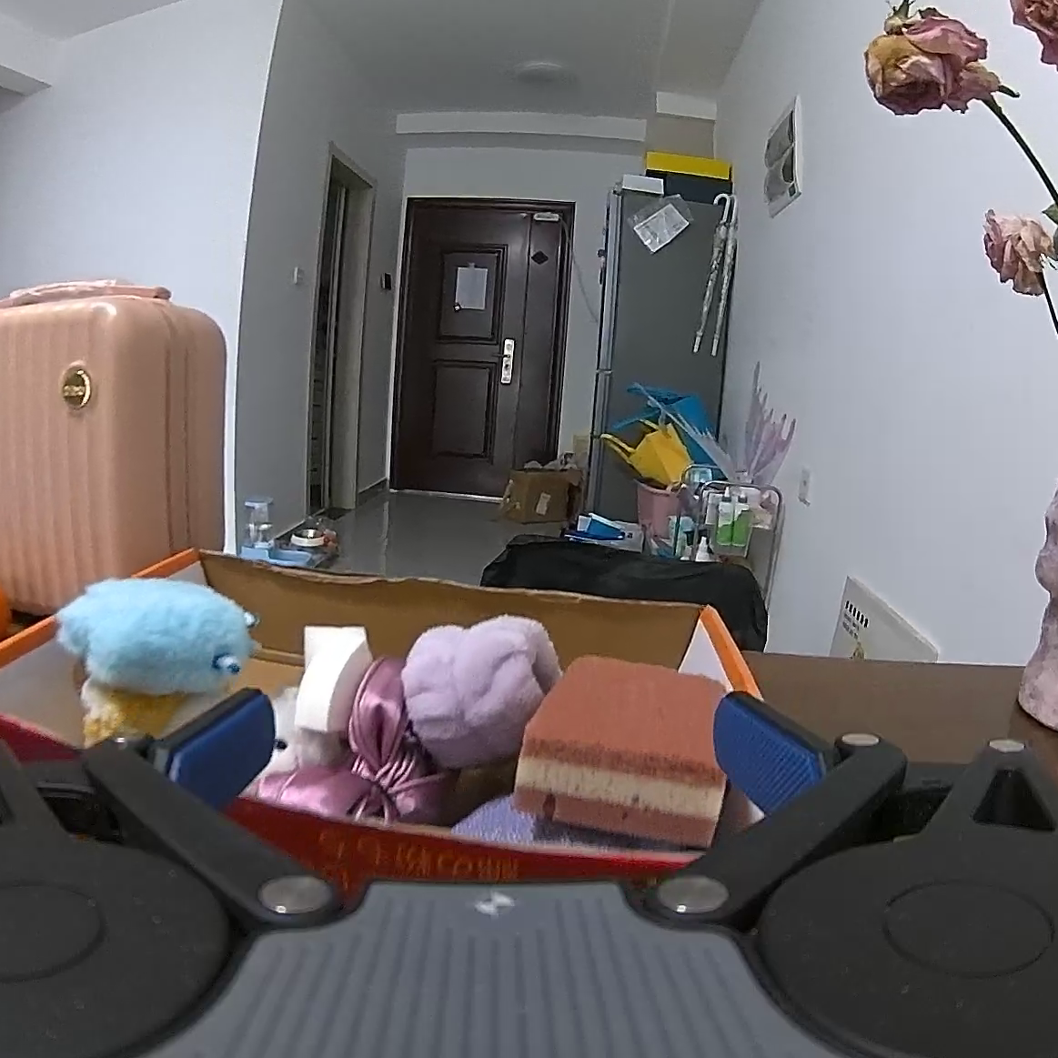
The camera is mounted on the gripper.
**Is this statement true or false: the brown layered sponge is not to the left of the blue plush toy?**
true

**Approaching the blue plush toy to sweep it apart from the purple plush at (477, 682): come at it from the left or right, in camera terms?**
right

